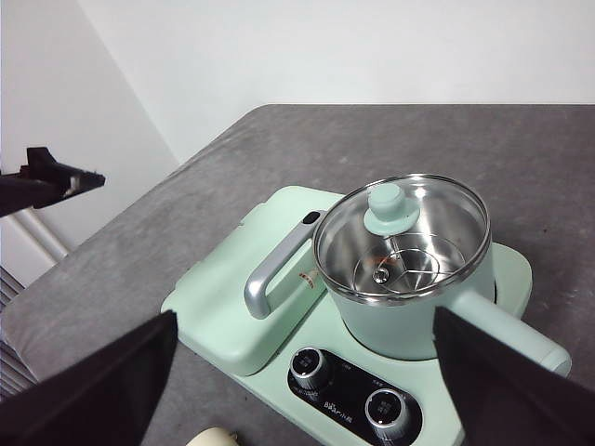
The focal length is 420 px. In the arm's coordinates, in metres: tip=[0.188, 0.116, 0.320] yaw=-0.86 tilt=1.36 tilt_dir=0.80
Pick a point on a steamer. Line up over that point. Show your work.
Steamer: pixel (402, 252)
Spot straight below the gripper: below the picture
Gap right in the picture ≈ 0.030 m
Gap up in the picture ≈ 0.221 m
Picture right, in the arm's axes = (cos(yaw), sin(yaw)) = (cos(-0.86), sin(-0.86)) = (0.652, -0.758)
Picture up, in the arm's axes = (-sin(yaw), cos(yaw)) = (0.758, 0.652)
Move = gap right × picture right + gap up × picture up = 0.030 × (0.652, -0.758) + 0.221 × (0.758, 0.652) = (0.187, 0.121) m
Goal = tip + move = (0.188, 0.116) + (0.187, 0.121) = (0.375, 0.237) m
Length of the move = √(0.187² + 0.121²) = 0.223 m
Lined up before moving (within 0.02 m)? 0.223 ≥ 0.02, so no
